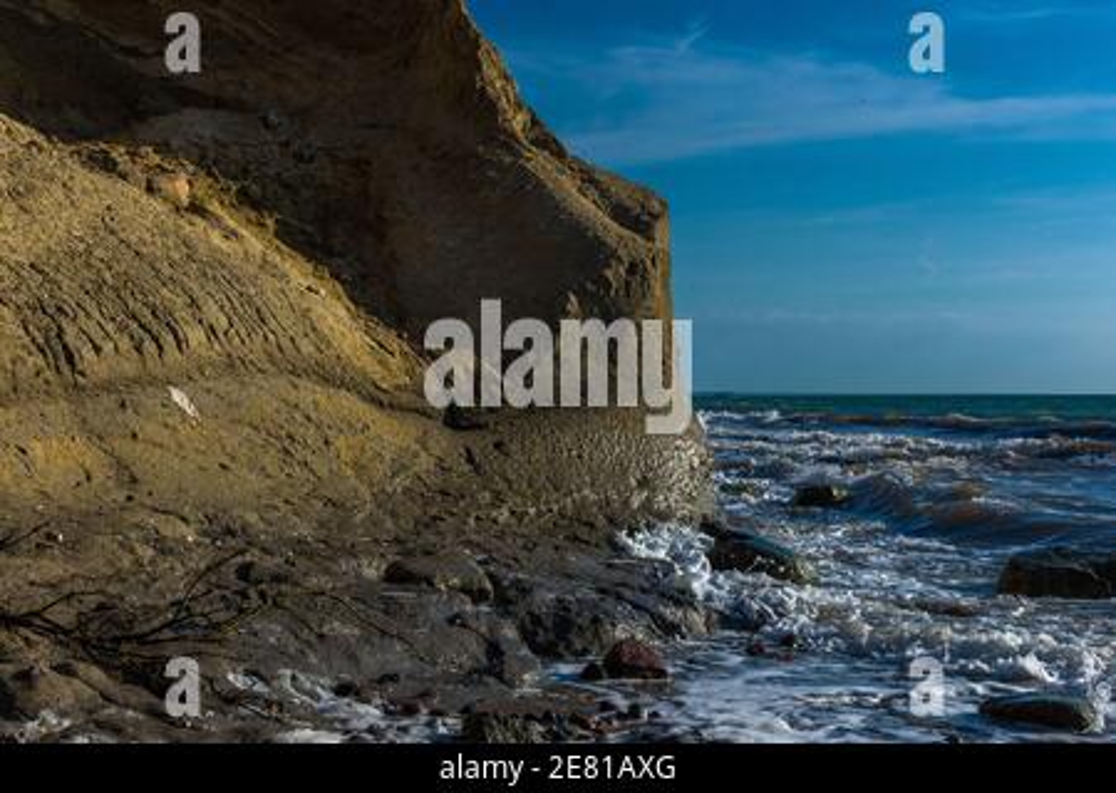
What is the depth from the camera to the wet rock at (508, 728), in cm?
504.7
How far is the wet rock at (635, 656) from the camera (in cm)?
627.0
